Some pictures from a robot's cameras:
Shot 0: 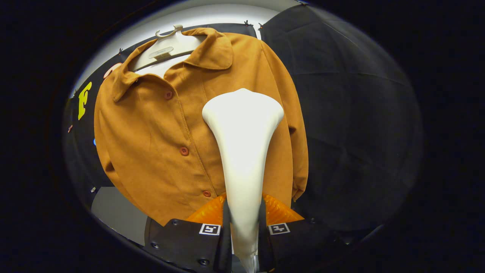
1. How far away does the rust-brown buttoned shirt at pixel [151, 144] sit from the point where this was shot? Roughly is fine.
I'd estimate 16 cm.
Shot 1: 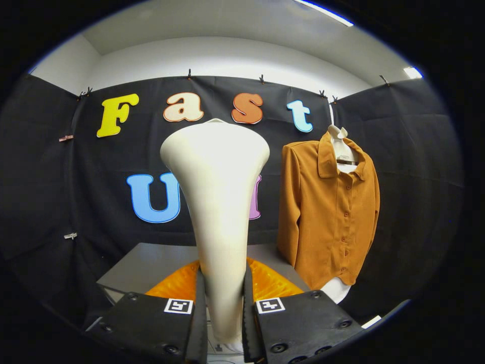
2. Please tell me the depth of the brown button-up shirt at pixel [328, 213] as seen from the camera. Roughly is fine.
Close to 45 cm.
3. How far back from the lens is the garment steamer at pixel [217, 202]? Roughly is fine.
I'd estimate 10 cm.
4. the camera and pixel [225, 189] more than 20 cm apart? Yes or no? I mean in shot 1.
no
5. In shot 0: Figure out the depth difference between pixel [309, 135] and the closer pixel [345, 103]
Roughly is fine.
Estimated 22 cm.
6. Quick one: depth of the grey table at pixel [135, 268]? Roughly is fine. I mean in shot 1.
34 cm or so.
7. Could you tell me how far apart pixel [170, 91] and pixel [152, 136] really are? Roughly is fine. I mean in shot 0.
Roughly 8 cm.
